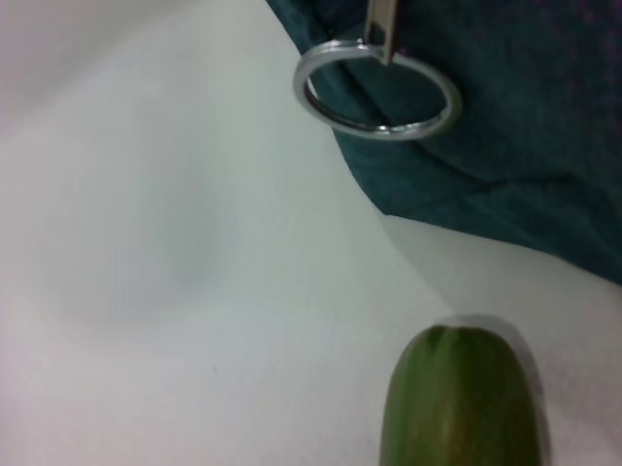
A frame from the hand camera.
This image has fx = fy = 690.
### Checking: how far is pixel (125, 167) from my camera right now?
That's 11.0 in.

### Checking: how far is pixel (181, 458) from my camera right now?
That's 9.6 in.

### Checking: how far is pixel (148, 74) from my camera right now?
That's 11.2 in.

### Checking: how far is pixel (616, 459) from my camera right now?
That's 8.0 in.

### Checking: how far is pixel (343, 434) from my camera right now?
That's 9.1 in.

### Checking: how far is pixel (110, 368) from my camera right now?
That's 10.3 in.

